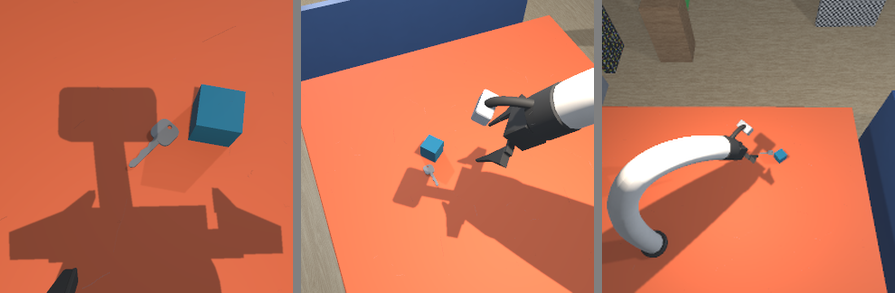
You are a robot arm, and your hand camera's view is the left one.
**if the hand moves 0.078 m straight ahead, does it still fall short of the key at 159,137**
Yes

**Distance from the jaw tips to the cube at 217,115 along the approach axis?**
171 mm

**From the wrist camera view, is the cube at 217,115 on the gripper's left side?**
No

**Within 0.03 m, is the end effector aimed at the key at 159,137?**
Yes

